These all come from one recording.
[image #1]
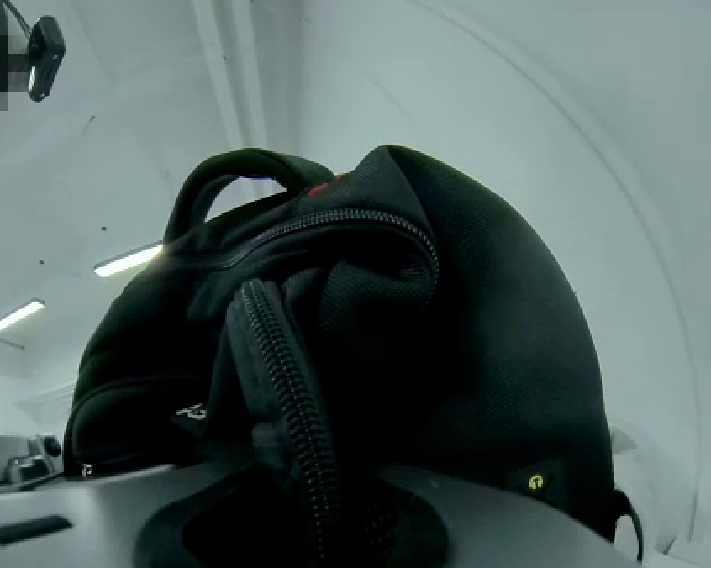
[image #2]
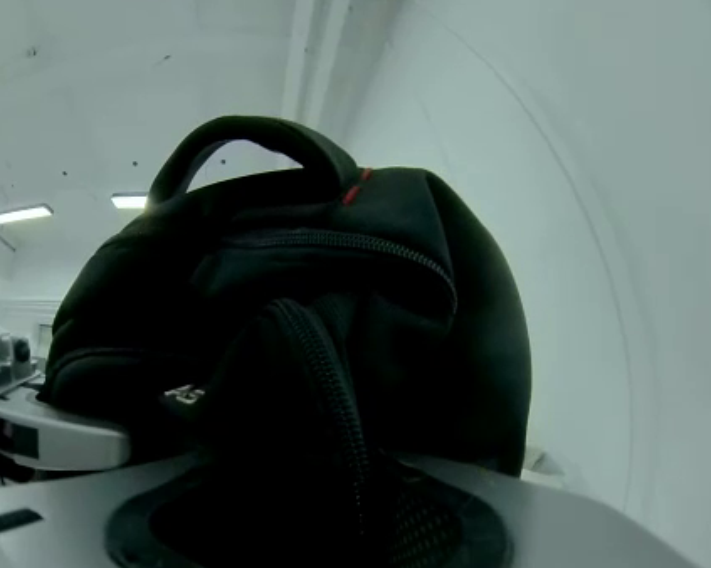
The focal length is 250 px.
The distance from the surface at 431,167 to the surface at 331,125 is 1.46 m.
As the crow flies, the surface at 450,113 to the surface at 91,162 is 3.43 m.
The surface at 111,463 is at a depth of 0.08 m.
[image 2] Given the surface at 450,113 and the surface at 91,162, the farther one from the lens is the surface at 91,162.
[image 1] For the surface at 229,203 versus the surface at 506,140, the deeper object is the surface at 229,203.
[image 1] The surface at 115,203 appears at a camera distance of 1.83 m.
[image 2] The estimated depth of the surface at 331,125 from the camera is 1.93 m.
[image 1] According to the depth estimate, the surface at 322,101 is 1.18 m from the camera.
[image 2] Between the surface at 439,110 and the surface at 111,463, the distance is 1.07 m.
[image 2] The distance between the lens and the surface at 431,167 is 0.84 m.
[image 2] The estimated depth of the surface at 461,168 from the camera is 0.70 m.
